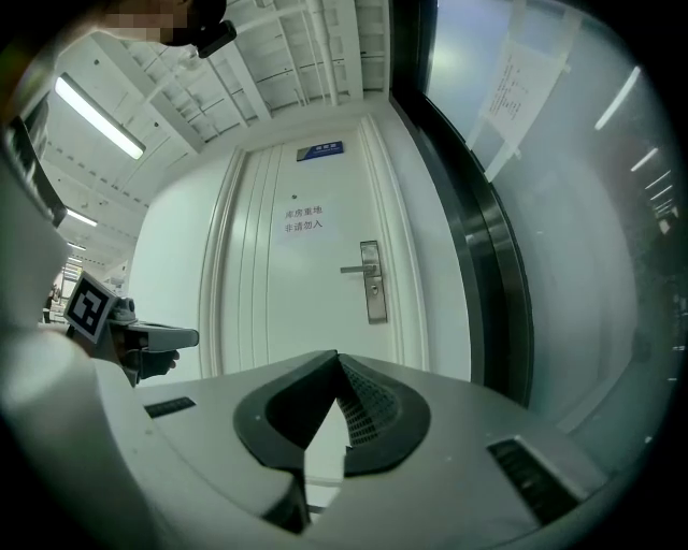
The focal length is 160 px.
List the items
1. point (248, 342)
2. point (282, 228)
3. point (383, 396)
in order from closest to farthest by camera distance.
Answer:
point (383, 396) → point (248, 342) → point (282, 228)

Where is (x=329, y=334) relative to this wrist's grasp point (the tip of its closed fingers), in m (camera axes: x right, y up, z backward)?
(-0.047, -0.194, -0.514)

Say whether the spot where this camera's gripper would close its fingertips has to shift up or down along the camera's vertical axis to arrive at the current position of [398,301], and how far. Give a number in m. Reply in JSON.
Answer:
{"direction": "down", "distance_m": 0.054}

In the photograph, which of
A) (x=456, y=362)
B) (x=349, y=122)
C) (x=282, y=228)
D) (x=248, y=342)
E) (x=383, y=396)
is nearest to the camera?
(x=383, y=396)

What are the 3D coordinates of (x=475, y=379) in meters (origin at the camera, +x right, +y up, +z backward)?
(0.504, -0.409, -0.447)

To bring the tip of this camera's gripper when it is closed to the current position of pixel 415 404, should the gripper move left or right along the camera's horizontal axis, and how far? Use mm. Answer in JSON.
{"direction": "right", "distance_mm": 35}

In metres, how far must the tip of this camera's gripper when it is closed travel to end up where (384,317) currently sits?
0.54

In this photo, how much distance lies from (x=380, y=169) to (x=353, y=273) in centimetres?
54.0

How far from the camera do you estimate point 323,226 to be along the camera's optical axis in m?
0.73

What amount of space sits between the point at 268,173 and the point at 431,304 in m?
1.14

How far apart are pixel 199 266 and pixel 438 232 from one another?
1216 mm

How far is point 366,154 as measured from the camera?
2.574 feet

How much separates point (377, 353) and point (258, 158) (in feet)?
4.52

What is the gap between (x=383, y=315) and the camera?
0.61 m

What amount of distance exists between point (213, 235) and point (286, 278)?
53.6cm

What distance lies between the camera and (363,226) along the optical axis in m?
0.71

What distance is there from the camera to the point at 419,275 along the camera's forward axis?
0.58 m

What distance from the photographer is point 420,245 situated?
0.62m

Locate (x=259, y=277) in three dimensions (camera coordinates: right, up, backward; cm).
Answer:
(-39.1, -2.4, -71.4)

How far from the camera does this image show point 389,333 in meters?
0.59

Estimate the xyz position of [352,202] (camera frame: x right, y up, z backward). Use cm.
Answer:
(4.3, 33.7, -74.4)

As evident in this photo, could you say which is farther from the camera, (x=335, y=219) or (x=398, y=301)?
(x=335, y=219)

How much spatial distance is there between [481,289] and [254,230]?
41.42 inches

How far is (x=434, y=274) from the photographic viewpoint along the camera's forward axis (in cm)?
58.9

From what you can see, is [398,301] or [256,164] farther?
[256,164]

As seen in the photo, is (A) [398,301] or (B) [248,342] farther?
(B) [248,342]

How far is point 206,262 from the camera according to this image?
0.72m
